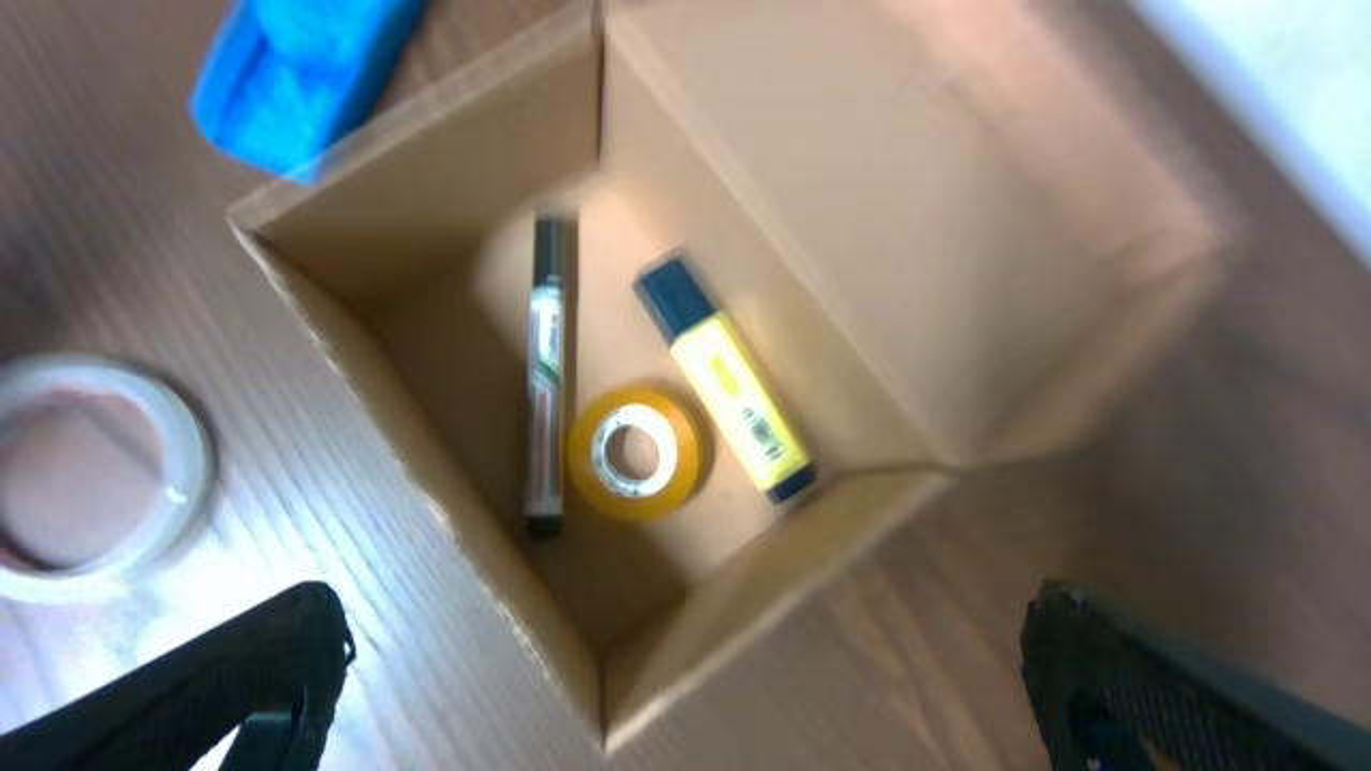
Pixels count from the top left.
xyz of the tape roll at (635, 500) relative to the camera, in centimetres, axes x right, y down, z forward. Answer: [-1.8, 4.9, 29.1]
